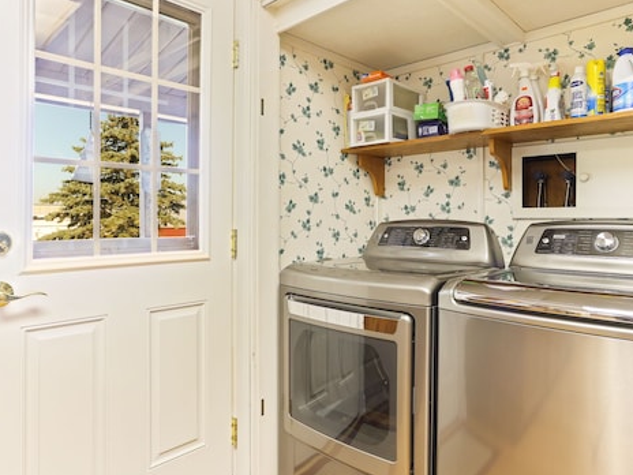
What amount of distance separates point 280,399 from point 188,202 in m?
0.86

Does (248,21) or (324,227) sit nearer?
(248,21)

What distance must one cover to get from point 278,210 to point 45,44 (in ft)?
3.03

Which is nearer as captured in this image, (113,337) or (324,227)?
(113,337)

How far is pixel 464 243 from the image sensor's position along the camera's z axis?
169 cm

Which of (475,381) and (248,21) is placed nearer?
(475,381)

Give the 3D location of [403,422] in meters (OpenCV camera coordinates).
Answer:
(0.26, 0.56, 1.34)

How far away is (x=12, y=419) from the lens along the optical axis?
49.6 inches

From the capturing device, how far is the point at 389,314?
4.44 ft

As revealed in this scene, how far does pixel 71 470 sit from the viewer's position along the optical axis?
4.48ft

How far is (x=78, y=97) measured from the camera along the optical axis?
134 cm

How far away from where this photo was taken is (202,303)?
1637mm

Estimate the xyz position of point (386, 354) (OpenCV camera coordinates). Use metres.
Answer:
(0.22, 0.36, 1.38)

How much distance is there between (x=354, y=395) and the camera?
1.51m

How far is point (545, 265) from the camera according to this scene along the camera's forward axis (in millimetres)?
1428

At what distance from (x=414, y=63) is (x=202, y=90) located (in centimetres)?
111

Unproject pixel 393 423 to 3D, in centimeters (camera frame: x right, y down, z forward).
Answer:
(24, 58, 137)

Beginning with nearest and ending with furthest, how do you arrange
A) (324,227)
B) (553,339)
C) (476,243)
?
1. (553,339)
2. (476,243)
3. (324,227)

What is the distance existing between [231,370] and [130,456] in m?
0.42

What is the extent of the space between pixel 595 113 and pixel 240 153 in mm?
1254

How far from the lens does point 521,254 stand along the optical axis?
59.7 inches

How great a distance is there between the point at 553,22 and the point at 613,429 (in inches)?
58.5

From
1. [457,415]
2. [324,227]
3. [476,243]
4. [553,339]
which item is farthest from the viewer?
[324,227]
